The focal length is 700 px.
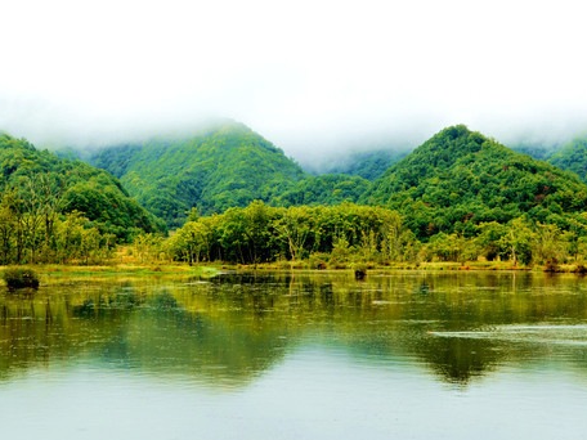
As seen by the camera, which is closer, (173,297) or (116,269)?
(173,297)

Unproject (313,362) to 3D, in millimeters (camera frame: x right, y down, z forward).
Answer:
(580, 4080, 20039)

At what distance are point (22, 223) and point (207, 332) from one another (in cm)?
5104

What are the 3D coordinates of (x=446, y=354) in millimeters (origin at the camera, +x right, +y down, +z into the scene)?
(4557, 4017, 20666)

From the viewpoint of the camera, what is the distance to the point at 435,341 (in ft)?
75.9

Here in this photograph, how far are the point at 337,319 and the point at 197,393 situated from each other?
47.2 ft

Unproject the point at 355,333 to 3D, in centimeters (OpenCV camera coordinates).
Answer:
(230, 418, 2555)

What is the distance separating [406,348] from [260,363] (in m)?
5.02

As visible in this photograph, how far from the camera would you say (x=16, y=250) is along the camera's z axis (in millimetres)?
70433

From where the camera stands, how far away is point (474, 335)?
2445 centimetres

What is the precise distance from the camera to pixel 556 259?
238 ft

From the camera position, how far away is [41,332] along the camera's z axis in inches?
1026

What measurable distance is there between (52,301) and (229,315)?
12193 millimetres

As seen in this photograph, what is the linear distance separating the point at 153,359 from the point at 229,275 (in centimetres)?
5012

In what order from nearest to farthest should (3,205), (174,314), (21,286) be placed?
(174,314) → (21,286) → (3,205)

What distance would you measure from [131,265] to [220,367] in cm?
6187

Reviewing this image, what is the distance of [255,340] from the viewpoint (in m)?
24.3

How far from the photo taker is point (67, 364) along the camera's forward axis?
64.7 feet

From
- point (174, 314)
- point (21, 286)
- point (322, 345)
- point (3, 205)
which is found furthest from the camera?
point (3, 205)

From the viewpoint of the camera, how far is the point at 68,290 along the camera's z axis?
47.2 metres

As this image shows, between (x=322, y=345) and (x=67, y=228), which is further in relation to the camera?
(x=67, y=228)

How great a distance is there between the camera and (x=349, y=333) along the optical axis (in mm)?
25589

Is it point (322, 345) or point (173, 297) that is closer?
point (322, 345)
